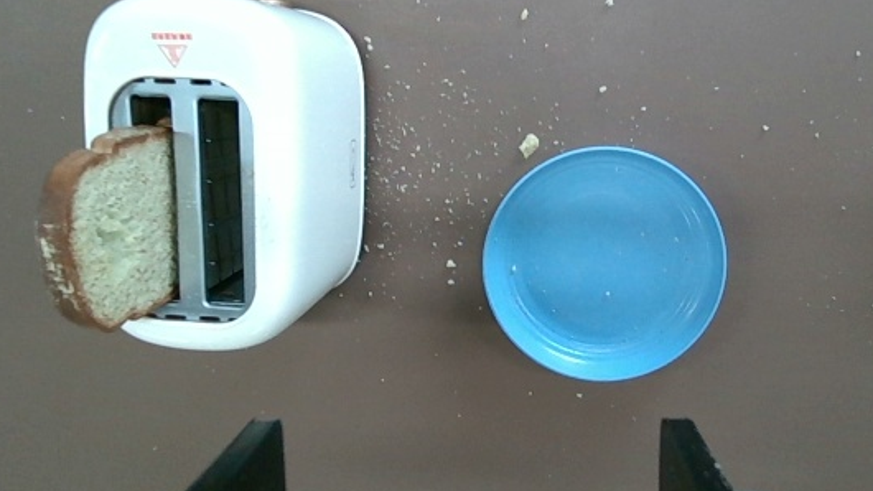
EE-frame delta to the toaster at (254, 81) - 14.1 centimetres left, 10.8 centimetres up and 21.6 centimetres forward
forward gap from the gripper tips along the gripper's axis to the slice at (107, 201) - 17.9 centimetres
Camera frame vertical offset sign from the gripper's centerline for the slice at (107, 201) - up
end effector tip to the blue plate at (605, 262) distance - 38.5 centimetres
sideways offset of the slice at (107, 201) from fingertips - 20.8 centimetres left
